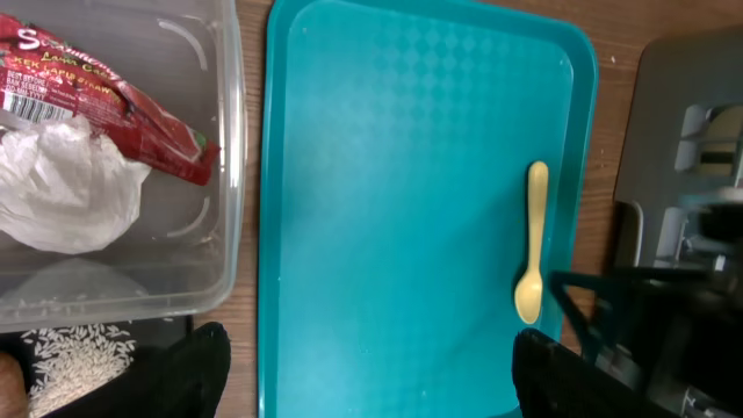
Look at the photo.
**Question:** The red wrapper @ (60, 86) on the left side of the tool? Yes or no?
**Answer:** Yes.

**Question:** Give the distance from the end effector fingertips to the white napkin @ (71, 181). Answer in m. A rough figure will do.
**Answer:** The gap between the jaw tips and the white napkin @ (71, 181) is about 0.22 m.

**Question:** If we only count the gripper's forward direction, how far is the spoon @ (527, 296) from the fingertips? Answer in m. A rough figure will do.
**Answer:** Depth-wise, along the approach, the spoon @ (527, 296) lies in front of the fingers by 0.23 m.

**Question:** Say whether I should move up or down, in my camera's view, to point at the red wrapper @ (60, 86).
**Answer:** In the camera picture, the jaws need to travel toward the red wrapper @ (60, 86) by going up.

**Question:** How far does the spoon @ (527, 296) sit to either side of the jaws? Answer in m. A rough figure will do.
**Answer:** The lateral move that lines the hand up with the spoon @ (527, 296) is 0.16 m to the right.

